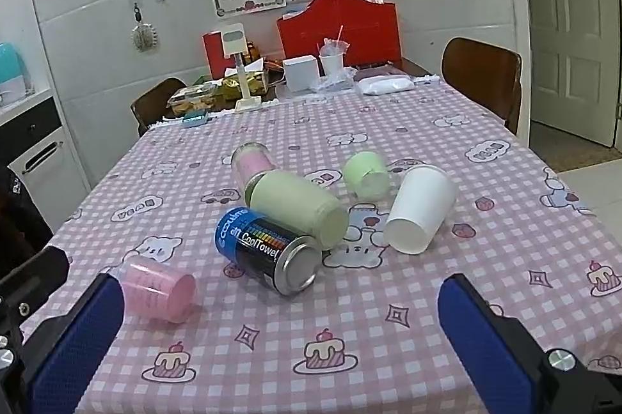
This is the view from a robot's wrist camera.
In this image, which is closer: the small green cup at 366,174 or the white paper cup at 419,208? white paper cup
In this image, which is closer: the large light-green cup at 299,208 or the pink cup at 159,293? pink cup
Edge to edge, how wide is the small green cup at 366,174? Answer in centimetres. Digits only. 5.9
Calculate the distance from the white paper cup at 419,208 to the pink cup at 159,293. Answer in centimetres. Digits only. 27.9
